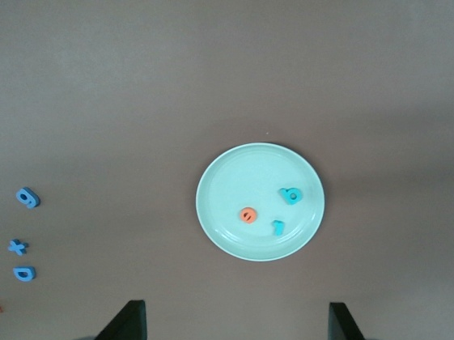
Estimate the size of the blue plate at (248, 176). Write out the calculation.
True size ≈ 19.9 cm
Opposite edges: (196, 202), (324, 202)
Size in the image = 324 - 196 = 128 px
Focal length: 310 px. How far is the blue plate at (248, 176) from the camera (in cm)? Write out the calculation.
Distance = focal length · true size / size in the image = 310 · 19.9 / 128 = 48.2 cm
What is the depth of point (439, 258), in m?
0.538
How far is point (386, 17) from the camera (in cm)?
41.2
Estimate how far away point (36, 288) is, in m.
0.586
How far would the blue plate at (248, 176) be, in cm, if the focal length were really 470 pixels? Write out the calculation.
Distance = focal length · true size / size in the image = 470 · 19.9 / 128 = 73.1 cm
